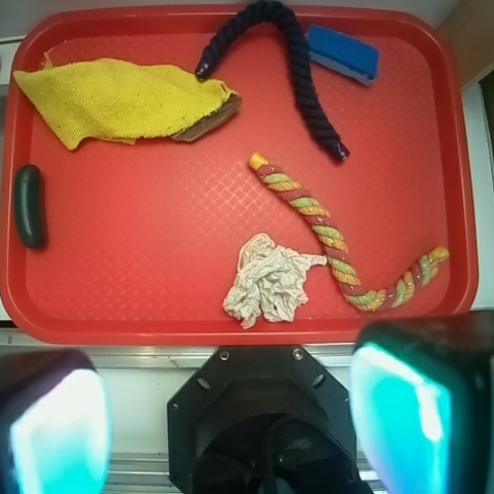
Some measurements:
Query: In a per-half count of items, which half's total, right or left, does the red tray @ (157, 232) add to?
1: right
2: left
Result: 2: left
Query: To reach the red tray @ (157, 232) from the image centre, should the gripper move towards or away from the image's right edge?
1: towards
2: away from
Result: 2: away from
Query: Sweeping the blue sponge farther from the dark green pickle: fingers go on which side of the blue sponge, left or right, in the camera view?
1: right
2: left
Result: 2: left
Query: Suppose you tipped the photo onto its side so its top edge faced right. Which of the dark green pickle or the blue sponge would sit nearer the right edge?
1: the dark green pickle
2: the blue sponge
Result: 2: the blue sponge
